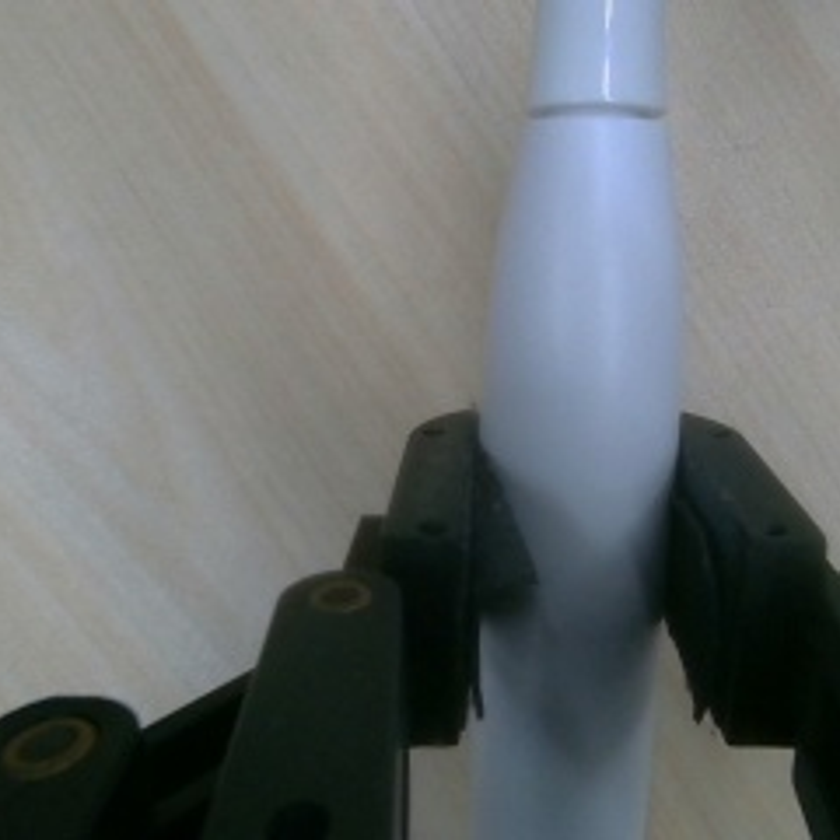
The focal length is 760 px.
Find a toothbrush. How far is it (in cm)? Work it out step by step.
Pixel: (582, 400)
Edge pixels: (480, 417), (676, 423)
Apparent span = sqrt((676 - 480)**2 + (423 - 417)**2) = 196 px
Physical span ~ 2.2 cm
Distance = focal length * physical span / apparent span = 760 * 2.2 / 196 = 8.5 cm
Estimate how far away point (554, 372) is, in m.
0.082
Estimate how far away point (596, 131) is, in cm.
8.0
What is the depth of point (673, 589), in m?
0.088
